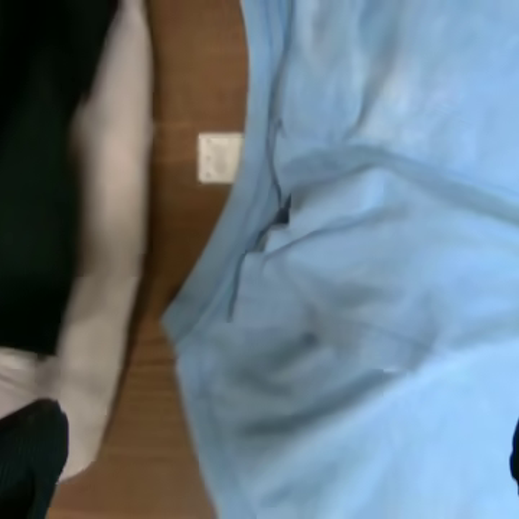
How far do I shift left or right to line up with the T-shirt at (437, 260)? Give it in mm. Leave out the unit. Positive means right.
+80
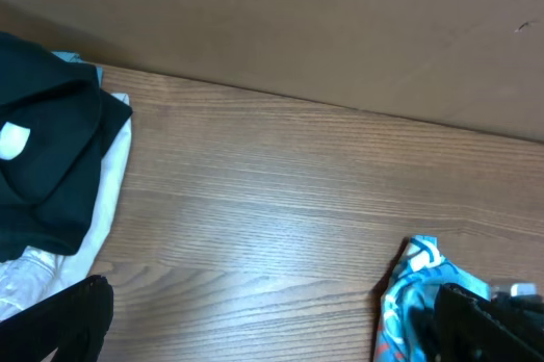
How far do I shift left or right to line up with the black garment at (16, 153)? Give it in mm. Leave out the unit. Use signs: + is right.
-217
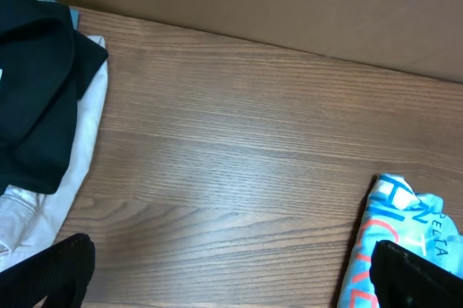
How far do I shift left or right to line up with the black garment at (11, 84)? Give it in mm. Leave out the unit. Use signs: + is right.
-192
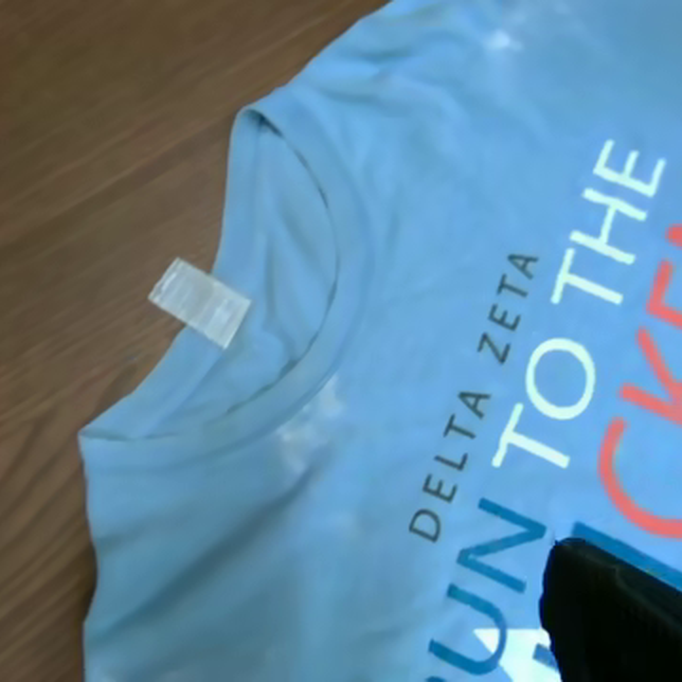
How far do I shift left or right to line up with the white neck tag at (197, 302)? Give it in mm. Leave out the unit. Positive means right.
-28
